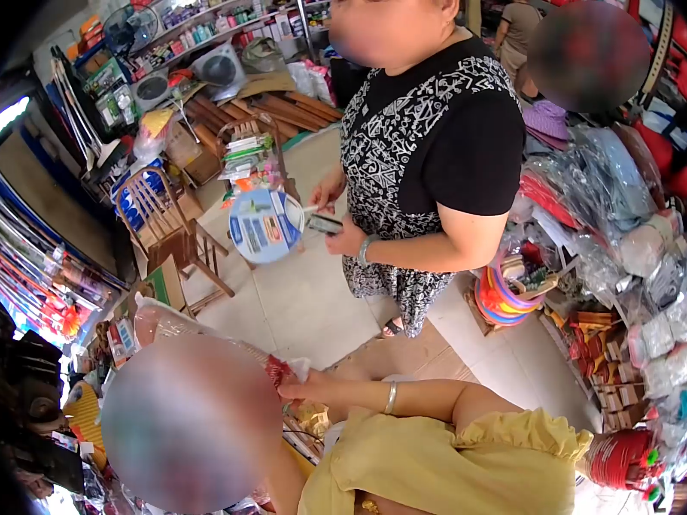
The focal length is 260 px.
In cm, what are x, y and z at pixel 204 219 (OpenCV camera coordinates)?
(-116.2, -31.4, 196.8)

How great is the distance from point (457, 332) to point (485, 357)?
0.228 metres

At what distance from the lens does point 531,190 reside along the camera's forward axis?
32.50 inches

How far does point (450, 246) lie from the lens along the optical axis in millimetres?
434

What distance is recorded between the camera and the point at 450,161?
1.042 feet

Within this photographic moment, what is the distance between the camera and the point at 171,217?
145.4 centimetres

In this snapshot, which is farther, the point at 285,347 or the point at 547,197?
the point at 285,347

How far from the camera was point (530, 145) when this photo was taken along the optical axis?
0.861 m

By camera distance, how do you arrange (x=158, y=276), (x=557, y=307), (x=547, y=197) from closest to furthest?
(x=547, y=197)
(x=158, y=276)
(x=557, y=307)

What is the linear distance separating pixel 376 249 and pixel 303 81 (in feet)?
7.861

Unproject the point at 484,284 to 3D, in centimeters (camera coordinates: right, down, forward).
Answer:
(69.3, 13.4, 116.3)

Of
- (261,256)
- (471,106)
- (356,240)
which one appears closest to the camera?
(471,106)

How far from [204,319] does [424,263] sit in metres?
1.542

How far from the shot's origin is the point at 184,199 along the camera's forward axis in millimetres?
1833

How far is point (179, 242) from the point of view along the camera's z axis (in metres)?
1.354

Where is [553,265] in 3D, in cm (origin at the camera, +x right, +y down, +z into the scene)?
(98.6, 3.5, 95.1)

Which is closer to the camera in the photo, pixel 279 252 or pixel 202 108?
pixel 279 252

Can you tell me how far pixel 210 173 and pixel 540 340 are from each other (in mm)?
2899

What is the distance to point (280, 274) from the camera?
1.673 meters

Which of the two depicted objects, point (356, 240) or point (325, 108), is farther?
point (325, 108)

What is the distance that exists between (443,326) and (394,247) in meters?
1.010

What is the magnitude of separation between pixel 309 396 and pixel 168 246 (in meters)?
1.477

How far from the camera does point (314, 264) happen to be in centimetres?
161.9
